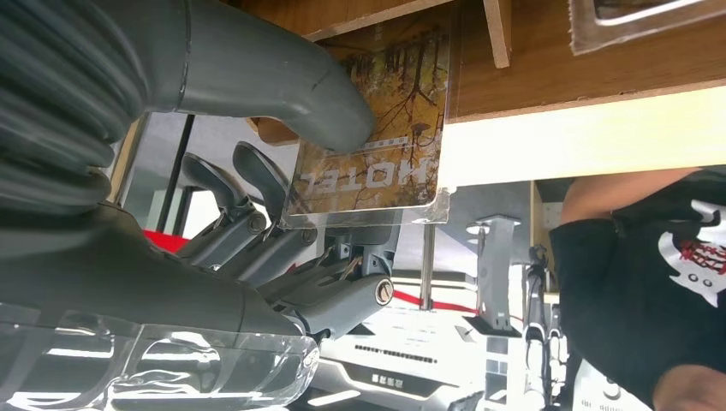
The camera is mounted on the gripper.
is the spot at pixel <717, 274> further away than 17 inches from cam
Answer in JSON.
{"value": true}
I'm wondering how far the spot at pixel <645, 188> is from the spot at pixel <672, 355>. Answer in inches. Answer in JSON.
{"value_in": 11.6}
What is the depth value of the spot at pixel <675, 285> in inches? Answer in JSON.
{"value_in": 25.4}
